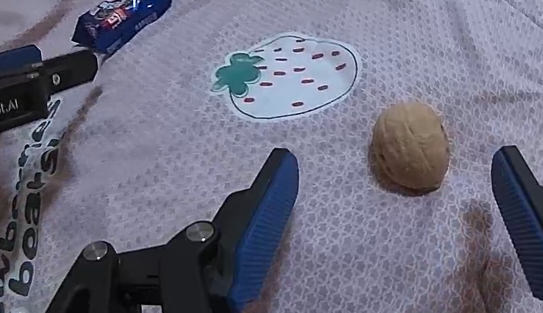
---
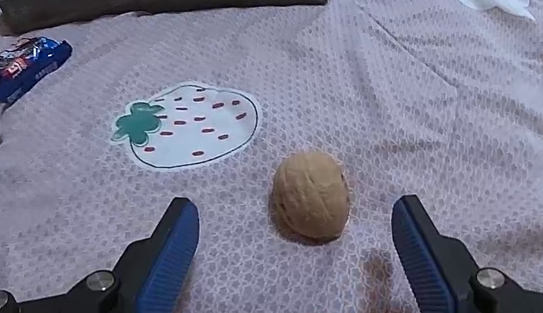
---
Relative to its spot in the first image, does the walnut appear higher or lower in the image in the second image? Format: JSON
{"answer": "lower"}
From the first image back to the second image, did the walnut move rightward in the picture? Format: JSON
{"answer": "no"}
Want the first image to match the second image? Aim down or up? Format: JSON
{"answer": "up"}
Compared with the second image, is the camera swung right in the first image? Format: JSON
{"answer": "no"}
